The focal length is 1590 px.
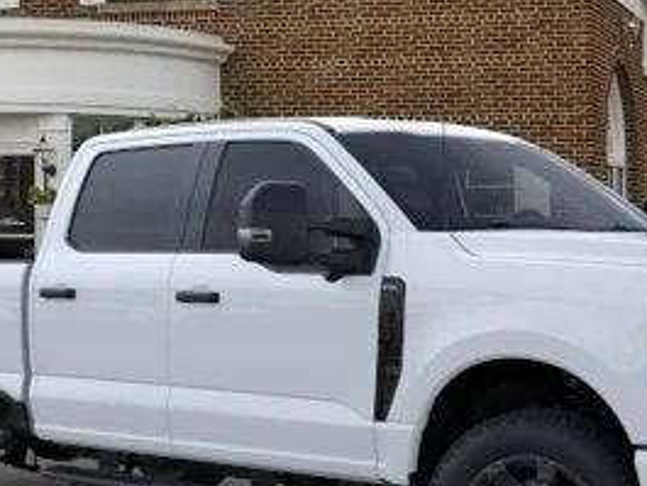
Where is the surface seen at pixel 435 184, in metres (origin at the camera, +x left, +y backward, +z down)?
(-0.47, -6.73, -0.25)

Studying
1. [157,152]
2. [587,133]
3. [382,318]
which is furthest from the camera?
[587,133]

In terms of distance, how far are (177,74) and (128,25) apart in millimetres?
1036

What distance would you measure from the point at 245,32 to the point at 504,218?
17.2 m

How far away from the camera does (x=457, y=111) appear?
71.9 feet

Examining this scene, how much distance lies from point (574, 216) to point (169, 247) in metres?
1.82

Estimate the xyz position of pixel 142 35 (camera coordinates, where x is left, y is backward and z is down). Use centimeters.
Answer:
(250, -2219, -288)

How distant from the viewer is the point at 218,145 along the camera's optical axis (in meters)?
7.33

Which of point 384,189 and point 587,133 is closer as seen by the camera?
point 384,189

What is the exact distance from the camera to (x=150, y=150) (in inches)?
300

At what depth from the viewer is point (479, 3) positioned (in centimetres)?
2165

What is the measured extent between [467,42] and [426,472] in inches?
632

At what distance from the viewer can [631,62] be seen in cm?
2325

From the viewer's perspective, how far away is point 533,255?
5.89 m

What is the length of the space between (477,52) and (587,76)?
5.17 ft

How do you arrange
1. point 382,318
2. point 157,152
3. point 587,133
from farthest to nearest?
point 587,133 > point 157,152 > point 382,318

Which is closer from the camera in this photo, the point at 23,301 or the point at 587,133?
the point at 23,301

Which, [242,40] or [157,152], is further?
[242,40]

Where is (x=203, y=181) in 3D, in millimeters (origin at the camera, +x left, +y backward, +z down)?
(544, -7274, -278)

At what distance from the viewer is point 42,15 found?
24858mm

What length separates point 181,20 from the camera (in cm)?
2401

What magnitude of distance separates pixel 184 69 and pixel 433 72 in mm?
3599

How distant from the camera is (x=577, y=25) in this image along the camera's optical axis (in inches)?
831
